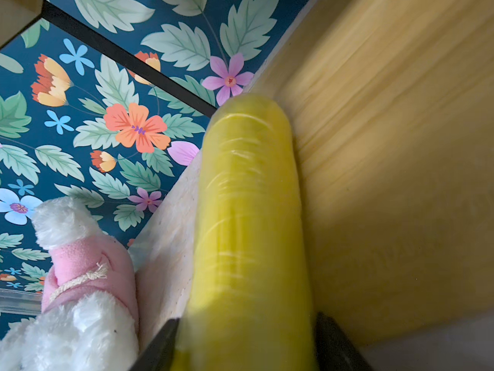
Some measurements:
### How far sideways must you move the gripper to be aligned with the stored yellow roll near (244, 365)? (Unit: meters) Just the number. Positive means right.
-0.004

